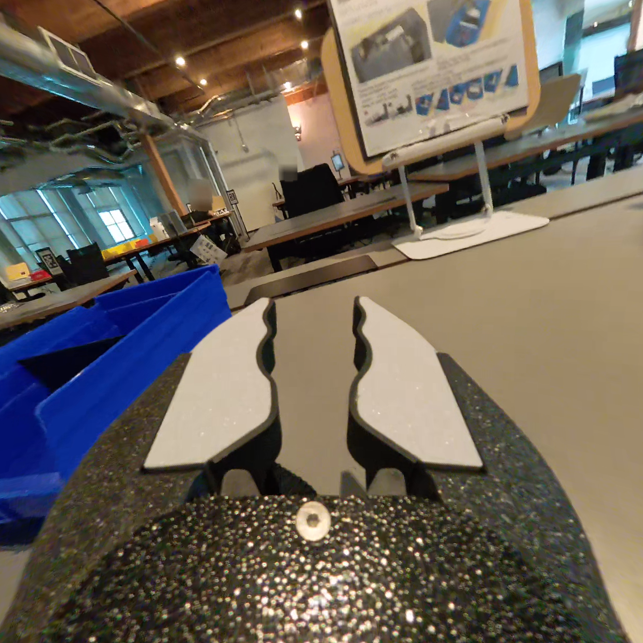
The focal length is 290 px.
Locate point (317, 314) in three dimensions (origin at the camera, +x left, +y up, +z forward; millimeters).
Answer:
(7, 11, 413)

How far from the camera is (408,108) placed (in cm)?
50.0

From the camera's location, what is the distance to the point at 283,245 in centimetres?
184.2

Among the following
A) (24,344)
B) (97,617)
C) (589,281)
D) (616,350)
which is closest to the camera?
(97,617)

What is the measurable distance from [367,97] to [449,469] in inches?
23.61

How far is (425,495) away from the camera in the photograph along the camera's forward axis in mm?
64

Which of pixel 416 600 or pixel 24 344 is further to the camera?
pixel 24 344

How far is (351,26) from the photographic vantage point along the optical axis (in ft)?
1.560

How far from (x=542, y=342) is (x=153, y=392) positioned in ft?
0.930

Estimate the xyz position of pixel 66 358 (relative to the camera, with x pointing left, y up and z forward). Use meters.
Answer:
(0.284, -0.041, 0.315)

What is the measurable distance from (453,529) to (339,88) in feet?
2.037

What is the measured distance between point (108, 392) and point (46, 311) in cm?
226.1

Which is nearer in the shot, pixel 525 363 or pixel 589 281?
pixel 525 363

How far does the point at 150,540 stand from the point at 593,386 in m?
0.257

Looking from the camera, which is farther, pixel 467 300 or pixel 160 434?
pixel 467 300

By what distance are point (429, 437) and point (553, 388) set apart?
18.9cm

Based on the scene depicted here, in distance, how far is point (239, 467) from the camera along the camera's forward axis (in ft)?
0.217

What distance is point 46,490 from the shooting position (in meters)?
0.174

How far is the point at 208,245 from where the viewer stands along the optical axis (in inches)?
162.41

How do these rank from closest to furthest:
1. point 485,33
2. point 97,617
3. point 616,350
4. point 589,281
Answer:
point 97,617 → point 616,350 → point 589,281 → point 485,33

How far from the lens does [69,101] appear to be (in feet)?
15.262

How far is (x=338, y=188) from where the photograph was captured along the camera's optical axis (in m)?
3.222

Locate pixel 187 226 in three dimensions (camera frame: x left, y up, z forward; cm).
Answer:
(218.3, 154.5, 466.8)
